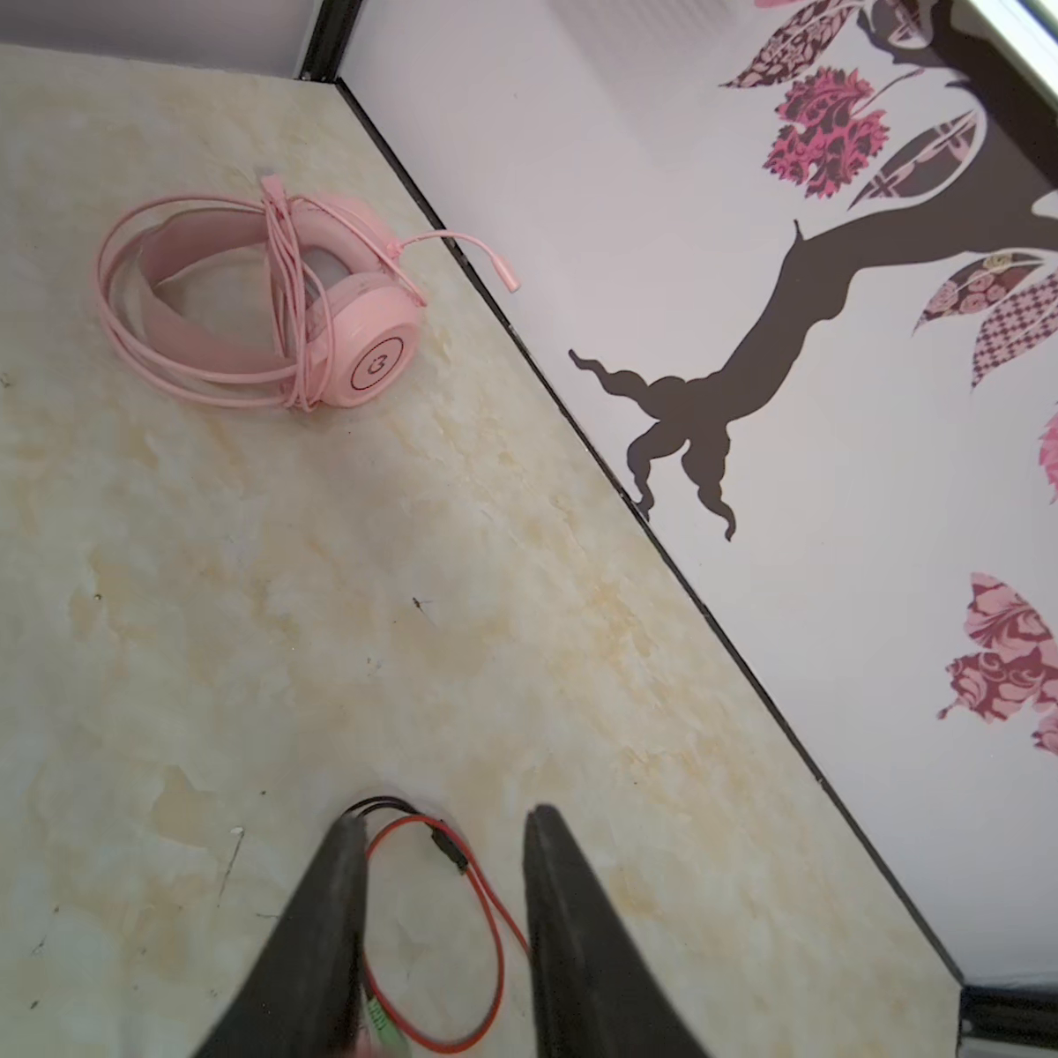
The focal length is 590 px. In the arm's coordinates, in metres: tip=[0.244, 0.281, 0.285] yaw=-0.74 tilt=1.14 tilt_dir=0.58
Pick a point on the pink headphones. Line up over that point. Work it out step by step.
Pink headphones: pixel (353, 328)
Spot straight below the gripper: (166, 913)
Gap right in the picture ≈ 0.032 m
Gap up in the picture ≈ 0.318 m
Picture right, in the arm's axes = (cos(yaw), sin(yaw)) = (cos(-0.74), sin(-0.74)) = (0.738, -0.674)
Picture up, in the arm's axes = (-sin(yaw), cos(yaw)) = (0.674, 0.738)
Move = gap right · picture right + gap up · picture up = 0.032 · (0.738, -0.674) + 0.318 · (0.674, 0.738) = (0.238, 0.213) m
Target = tip + move = (0.244, 0.281) + (0.238, 0.213) = (0.482, 0.494) m
Length of the move = √(0.238² + 0.213²) = 0.319 m
Lined up before moving (within 0.02 m)? 0.319 ≥ 0.02, so no
